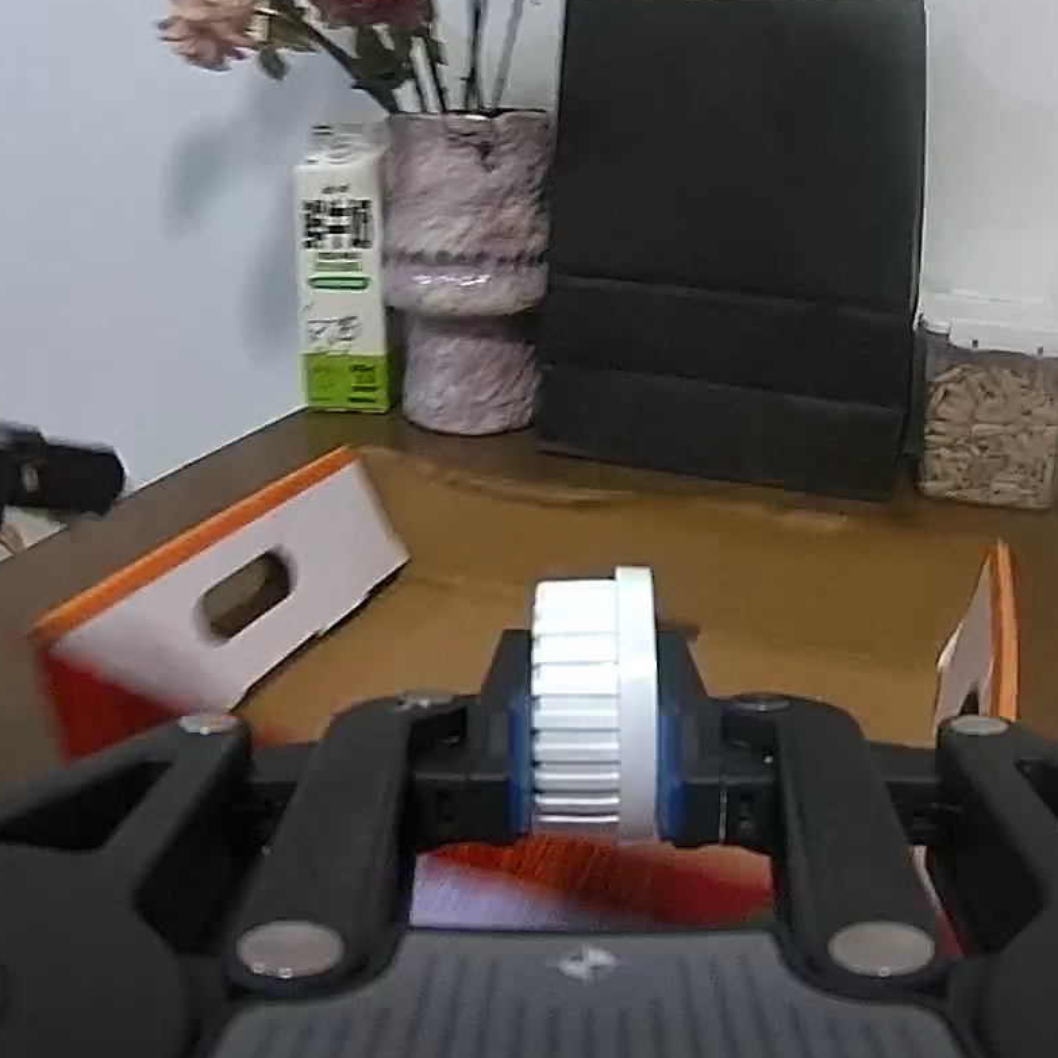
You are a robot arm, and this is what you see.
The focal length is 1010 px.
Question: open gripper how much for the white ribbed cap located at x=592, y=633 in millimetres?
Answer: 14 millimetres

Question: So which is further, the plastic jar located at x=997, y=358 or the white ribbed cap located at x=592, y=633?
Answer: The plastic jar

